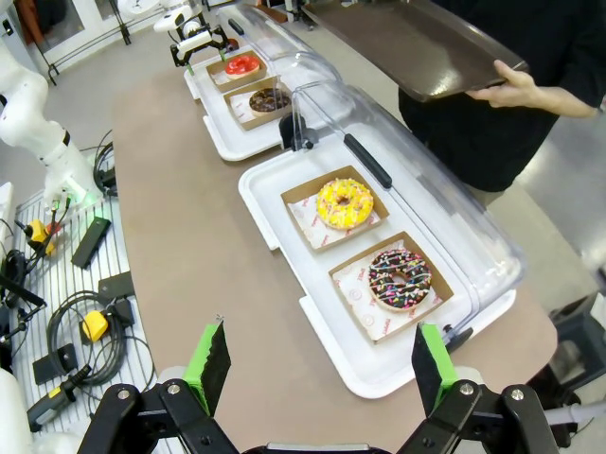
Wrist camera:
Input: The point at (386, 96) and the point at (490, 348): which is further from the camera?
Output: the point at (386, 96)
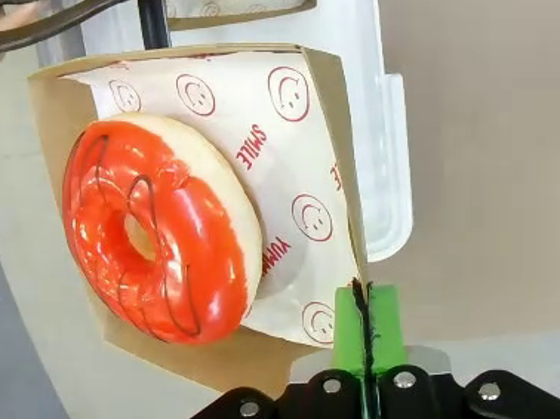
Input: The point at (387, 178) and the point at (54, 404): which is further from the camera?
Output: the point at (54, 404)
